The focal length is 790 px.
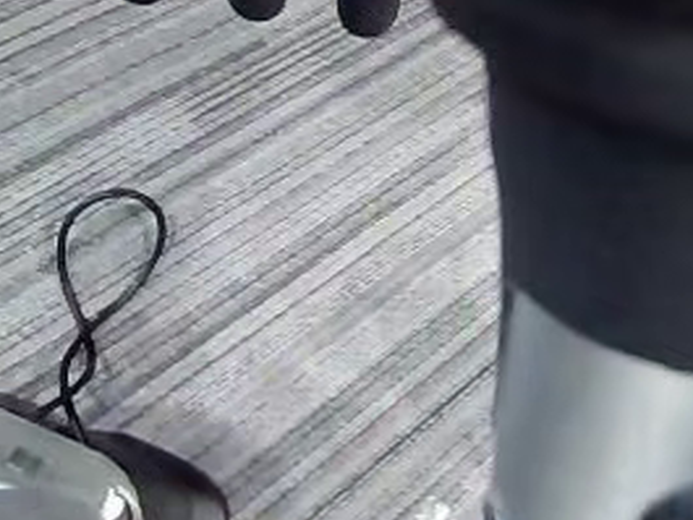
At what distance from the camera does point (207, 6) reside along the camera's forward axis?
59.6 centimetres

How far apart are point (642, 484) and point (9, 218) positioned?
492 mm

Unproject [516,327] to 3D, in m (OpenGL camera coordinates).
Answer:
(0.029, -0.011, -0.138)

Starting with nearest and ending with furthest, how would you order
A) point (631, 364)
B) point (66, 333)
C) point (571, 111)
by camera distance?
point (571, 111) → point (631, 364) → point (66, 333)

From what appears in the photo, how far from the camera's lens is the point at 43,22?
21.96 inches

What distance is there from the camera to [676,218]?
0.104 m

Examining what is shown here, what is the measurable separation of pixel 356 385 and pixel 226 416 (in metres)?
0.097

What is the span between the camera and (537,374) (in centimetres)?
13.7

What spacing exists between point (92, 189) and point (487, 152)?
0.316 meters

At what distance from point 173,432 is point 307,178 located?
20.3 centimetres

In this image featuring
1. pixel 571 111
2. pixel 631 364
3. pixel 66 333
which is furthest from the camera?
pixel 66 333

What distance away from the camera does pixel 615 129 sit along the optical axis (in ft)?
0.320

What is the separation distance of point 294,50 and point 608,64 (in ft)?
1.798

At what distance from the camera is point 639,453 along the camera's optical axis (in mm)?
133

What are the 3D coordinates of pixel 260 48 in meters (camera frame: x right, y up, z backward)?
(-0.069, 0.167, -0.606)

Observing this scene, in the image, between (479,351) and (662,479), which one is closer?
(662,479)

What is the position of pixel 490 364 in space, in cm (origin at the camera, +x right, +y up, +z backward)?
(11.1, -7.9, -63.1)

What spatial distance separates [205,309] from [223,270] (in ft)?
0.100

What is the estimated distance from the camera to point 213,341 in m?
0.569

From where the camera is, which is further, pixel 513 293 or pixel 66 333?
pixel 66 333

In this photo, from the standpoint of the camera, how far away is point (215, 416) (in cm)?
56.5

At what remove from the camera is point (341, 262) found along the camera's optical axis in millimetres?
604

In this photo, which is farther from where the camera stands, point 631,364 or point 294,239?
point 294,239
